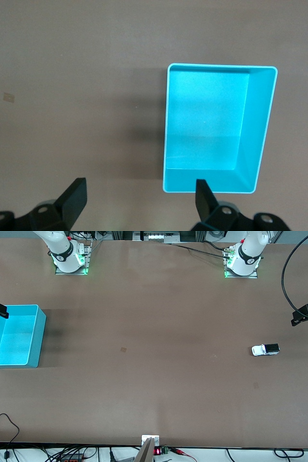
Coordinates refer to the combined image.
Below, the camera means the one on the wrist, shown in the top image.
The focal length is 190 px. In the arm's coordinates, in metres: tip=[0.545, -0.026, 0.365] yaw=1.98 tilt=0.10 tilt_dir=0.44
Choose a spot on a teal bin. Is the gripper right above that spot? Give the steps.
Teal bin: pixel (254, 144)
Where the gripper would land: (149, 108)
Offset right in the image ≈ 0.269 m
Offset up in the image ≈ -0.083 m
Image right, in the arm's axes = (cos(yaw), sin(yaw)) = (cos(1.98), sin(1.98)) = (-0.398, 0.917)
Image up, in the arm's axes = (-sin(yaw), cos(yaw)) = (-0.917, -0.398)
Move = offset right · image right + offset up · image up = 0.269 · (-0.398, 0.917) + (-0.083) · (-0.917, -0.398) = (-0.031, 0.280) m
New position = tip + move = (0.545, -0.026) + (-0.031, 0.280) = (0.514, 0.254) m
Length of the move = √((-0.031)² + 0.280²) = 0.282 m
Lined up (within 0.02 m)? 0.282 ≥ 0.02, so no
